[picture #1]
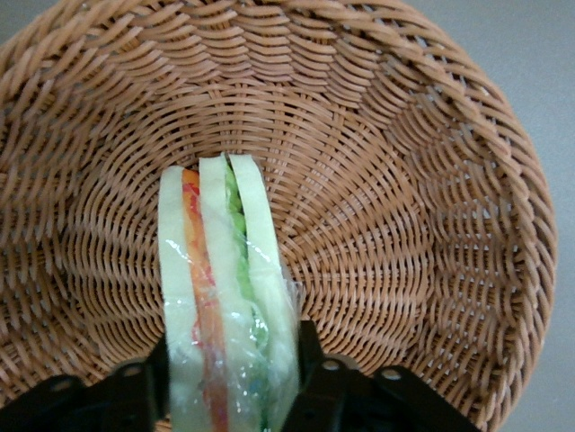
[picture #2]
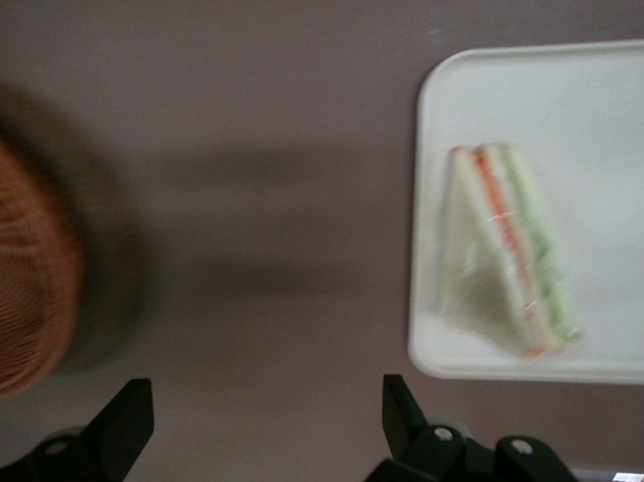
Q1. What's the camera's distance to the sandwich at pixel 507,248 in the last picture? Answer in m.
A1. Roughly 0.315 metres.

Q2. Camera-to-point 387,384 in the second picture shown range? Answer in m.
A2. Point 387,384 in the second picture shown sits about 0.138 metres away.

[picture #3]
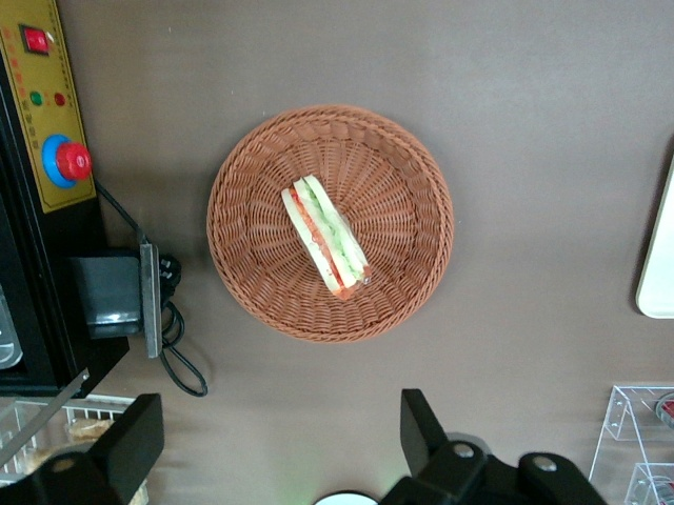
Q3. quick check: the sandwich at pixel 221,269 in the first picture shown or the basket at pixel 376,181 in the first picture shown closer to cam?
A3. The sandwich is closer to the camera.

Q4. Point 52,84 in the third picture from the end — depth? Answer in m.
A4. Somewhere near 0.149 metres.

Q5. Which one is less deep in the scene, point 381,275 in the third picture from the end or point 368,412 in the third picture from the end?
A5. Point 368,412 in the third picture from the end, it seems.

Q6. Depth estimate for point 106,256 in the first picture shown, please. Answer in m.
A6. I'd say 0.201 metres.

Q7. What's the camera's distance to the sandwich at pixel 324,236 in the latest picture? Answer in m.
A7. The sandwich at pixel 324,236 in the latest picture sits about 0.453 metres away.

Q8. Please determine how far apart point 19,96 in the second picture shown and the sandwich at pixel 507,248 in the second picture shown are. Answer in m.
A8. The distance is about 0.412 metres.

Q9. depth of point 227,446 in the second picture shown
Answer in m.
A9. Estimated at 0.426 metres.

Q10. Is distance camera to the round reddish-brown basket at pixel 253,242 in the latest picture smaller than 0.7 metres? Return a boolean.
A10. True

